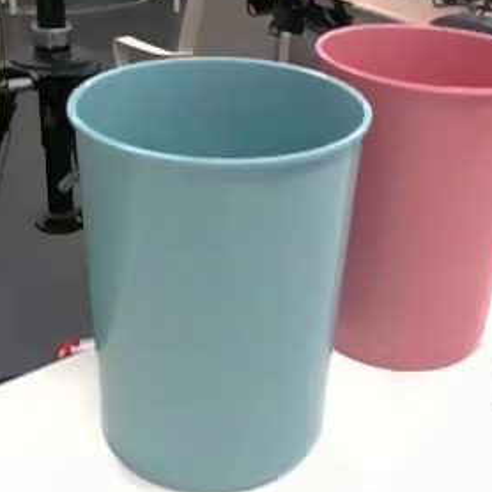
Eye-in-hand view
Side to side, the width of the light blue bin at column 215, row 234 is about 0.140 m.
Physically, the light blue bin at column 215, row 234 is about 0.264 m in length.
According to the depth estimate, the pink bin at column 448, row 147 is 0.430 m from the camera.
